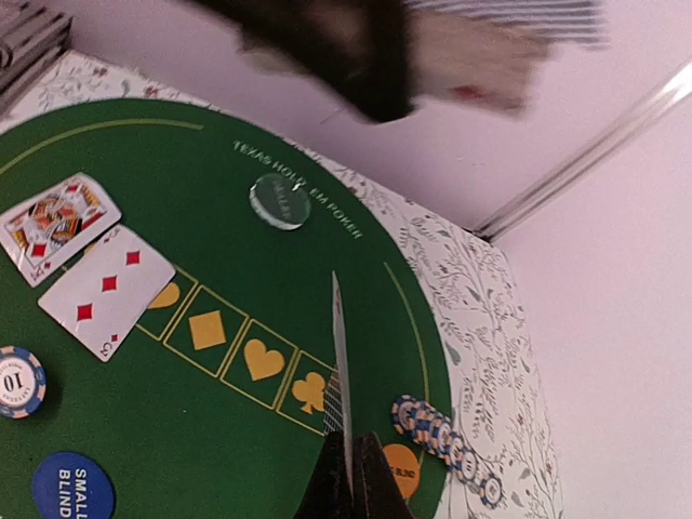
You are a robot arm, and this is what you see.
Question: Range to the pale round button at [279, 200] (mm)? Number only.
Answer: 335

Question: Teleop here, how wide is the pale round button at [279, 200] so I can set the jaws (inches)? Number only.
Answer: 2.4

